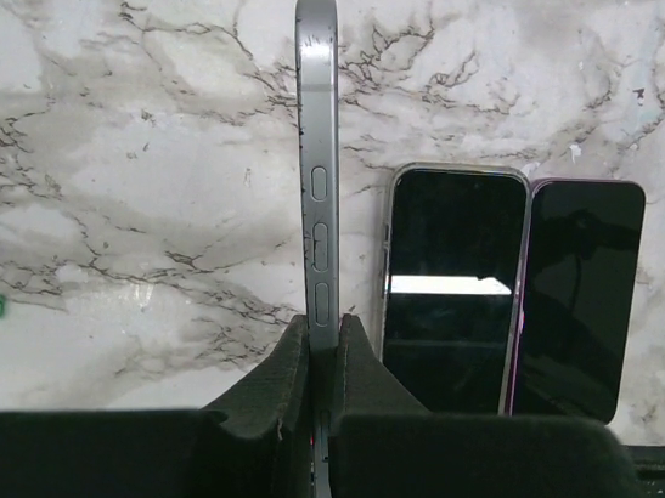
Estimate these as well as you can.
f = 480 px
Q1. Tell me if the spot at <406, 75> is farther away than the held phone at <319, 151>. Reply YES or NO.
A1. YES

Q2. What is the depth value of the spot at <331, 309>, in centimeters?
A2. 10.9cm

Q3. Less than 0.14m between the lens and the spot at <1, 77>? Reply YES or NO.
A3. NO

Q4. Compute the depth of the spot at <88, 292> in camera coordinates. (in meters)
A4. 0.238m

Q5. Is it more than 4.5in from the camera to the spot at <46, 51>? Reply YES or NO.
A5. YES

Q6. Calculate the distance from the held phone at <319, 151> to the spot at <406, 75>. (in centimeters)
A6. 16.3cm

